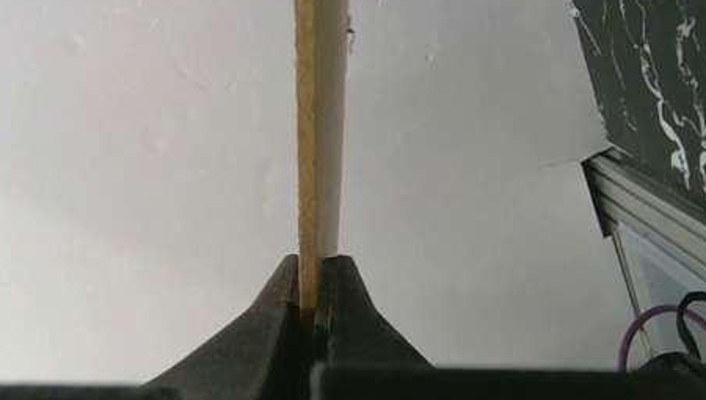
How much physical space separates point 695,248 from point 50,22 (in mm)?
586

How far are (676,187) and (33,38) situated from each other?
561 millimetres

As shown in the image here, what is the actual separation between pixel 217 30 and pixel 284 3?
6.5 centimetres

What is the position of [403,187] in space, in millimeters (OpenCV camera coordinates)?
(52, -13, 693)

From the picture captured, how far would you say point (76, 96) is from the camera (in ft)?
1.998

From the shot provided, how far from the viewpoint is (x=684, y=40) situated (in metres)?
0.454

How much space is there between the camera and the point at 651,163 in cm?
58.2

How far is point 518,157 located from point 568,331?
9.27 inches

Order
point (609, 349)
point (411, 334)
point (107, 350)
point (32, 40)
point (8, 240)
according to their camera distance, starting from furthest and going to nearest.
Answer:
point (609, 349) > point (411, 334) > point (107, 350) > point (8, 240) > point (32, 40)

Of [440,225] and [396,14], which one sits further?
[440,225]

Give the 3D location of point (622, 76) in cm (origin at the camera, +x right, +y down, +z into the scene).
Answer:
(22.3, -10.3, 56.0)

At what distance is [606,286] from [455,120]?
0.925ft

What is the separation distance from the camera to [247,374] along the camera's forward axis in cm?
8.0

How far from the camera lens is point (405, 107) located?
26.09 inches

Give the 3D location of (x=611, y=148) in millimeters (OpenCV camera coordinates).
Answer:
(272, -55, 715)

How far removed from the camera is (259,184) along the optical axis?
66.8cm

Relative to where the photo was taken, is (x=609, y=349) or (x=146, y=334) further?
(x=609, y=349)

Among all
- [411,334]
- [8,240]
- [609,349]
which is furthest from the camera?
[609,349]

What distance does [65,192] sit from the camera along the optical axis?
25.17 inches

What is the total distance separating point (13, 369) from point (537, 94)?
603 millimetres

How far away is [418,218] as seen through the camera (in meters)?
0.709

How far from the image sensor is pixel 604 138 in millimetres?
711

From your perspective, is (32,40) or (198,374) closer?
(198,374)
